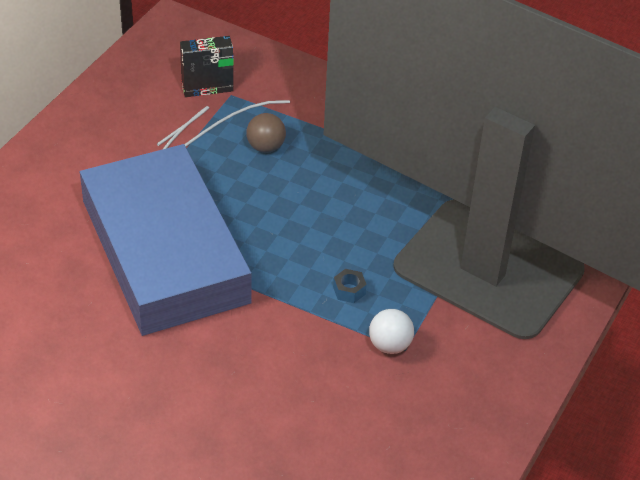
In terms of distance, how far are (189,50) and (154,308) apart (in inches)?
18.18

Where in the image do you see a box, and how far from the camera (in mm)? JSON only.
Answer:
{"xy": [207, 66], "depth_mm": 2092}

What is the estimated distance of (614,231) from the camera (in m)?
1.725

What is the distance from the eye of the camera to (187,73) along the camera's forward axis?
209.3 cm

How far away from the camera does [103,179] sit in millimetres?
1914

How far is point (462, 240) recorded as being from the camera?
6.335ft

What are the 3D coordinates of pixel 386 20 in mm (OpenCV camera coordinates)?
(81, -268, 1734)

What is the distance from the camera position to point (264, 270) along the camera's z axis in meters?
1.894

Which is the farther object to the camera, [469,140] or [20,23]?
[20,23]

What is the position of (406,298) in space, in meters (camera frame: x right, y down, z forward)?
(0.114, 0.077, 1.869)

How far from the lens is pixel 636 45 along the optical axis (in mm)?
3749

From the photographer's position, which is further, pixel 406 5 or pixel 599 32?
pixel 599 32

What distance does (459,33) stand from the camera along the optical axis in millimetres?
1677

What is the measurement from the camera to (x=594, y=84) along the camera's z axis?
1604 mm

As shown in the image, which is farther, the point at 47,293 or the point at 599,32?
the point at 599,32

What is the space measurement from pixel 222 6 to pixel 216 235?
2.049 meters

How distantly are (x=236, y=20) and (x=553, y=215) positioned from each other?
212.8cm

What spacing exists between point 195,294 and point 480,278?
1.252 feet
